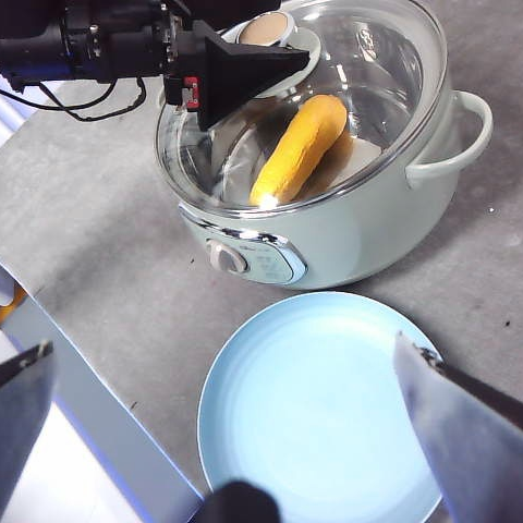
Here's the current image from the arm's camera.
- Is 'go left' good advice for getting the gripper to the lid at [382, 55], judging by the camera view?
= no
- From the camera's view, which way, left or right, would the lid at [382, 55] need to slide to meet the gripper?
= left
